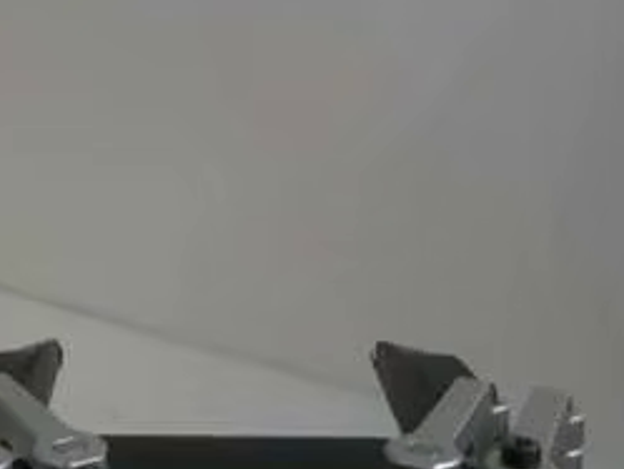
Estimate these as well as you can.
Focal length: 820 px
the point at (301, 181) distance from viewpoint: 21.7 in.
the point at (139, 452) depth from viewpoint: 6.4 in.
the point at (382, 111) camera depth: 21.1 in.
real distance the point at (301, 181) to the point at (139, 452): 15.7 in.
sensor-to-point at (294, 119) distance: 21.3 in.
